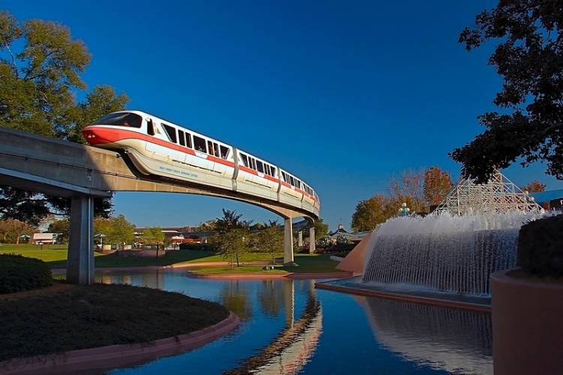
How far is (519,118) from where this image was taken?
24.4ft

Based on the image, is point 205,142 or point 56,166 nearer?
point 56,166

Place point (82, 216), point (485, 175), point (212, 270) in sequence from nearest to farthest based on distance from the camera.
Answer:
point (485, 175) < point (82, 216) < point (212, 270)

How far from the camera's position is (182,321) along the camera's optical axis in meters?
11.5

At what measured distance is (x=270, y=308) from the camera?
16.1 meters

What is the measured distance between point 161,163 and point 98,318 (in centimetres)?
1256

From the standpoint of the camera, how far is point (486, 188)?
52469 millimetres

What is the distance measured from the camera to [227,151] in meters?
28.8

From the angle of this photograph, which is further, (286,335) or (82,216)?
(82,216)

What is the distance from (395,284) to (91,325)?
15526mm

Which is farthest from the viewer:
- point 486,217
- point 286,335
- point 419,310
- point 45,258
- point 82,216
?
point 45,258

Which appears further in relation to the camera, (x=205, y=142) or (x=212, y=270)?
(x=212, y=270)

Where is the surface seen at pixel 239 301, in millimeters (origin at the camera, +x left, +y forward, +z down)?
(1624, 17984, 4461)

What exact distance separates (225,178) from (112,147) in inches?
379

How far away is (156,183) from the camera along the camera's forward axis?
23.2 meters

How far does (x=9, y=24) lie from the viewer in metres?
24.0

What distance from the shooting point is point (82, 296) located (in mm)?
12695

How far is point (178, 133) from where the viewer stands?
2386 centimetres

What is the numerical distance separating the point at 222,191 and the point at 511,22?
2314cm

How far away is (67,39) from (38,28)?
1.47 metres

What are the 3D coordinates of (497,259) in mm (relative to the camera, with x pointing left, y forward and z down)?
(-8418, 18000, 2796)

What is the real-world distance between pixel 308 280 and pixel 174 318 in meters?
17.0

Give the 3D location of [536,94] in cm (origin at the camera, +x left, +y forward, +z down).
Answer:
(-432, 783, -157)
